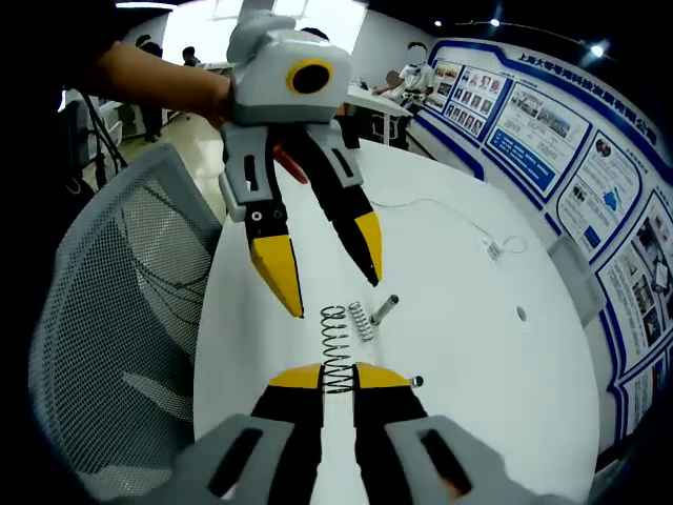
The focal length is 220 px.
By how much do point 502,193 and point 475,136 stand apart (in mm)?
2085

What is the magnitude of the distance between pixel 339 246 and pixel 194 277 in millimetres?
230

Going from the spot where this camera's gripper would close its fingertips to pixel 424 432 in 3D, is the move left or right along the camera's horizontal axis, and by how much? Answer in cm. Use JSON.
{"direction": "right", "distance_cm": 2.0}

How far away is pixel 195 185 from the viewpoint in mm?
256

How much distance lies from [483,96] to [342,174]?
342.7cm

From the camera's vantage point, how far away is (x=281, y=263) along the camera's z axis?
0.117m

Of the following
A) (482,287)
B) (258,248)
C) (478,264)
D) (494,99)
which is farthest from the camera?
(494,99)

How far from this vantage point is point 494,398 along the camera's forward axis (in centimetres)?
23.4

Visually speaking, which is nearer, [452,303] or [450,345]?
[450,345]

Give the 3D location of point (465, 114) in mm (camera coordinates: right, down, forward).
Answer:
(1840, -2149, 2354)

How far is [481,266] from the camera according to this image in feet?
1.401

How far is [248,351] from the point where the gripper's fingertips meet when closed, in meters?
0.143

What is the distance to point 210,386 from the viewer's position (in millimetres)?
175

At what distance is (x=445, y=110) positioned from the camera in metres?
2.768

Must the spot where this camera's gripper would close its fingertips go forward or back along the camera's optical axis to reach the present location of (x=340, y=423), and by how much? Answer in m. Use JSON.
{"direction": "forward", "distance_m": 0.062}

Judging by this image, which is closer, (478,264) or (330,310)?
(330,310)

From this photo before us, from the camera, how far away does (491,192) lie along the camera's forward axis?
2.800 ft

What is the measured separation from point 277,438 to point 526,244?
932mm

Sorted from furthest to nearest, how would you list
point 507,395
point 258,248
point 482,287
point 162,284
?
point 482,287 > point 507,395 > point 162,284 > point 258,248

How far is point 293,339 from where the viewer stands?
0.781 ft

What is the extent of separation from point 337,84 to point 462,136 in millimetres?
3442

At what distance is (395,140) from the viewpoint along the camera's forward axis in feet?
7.617

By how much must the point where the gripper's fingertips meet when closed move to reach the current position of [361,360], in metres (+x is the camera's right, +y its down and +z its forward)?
(0.020, 0.057, 0.116)

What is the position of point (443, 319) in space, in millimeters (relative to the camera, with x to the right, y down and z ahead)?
(160, 92, 310)

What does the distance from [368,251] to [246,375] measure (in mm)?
181

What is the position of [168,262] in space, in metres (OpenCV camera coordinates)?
(-0.226, 0.003, 0.228)

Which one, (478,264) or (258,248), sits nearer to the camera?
(258,248)
